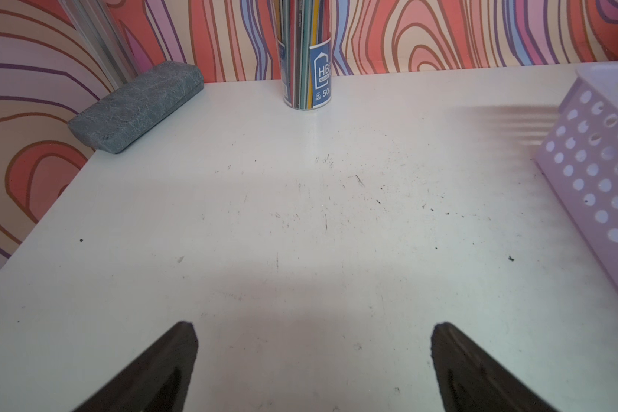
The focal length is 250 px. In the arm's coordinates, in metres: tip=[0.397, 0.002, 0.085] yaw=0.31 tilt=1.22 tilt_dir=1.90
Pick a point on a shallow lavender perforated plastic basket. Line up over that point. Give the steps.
Shallow lavender perforated plastic basket: pixel (602, 159)
Spot straight below the gripper: (319, 376)
Offset right in the image ≈ 0.207 m
Offset up in the image ≈ 0.111 m
Image right, in the arm's axes = (cos(yaw), sin(yaw)) = (cos(0.31), sin(0.31)) = (0.952, 0.305)
Image up, in the arm's axes = (-sin(yaw), cos(yaw)) = (-0.305, 0.952)
Move = offset right * image right + offset up * image up = 0.207 * (0.952, 0.305) + 0.111 * (-0.305, 0.952) = (0.163, 0.169) m
New position = tip + move = (0.397, 0.002) + (0.163, 0.169) = (0.560, 0.171) m
Distance to move = sqrt(0.163^2 + 0.169^2) = 0.235 m
Lined up before the move (within 0.02 m)? 0.235 >= 0.02, so no
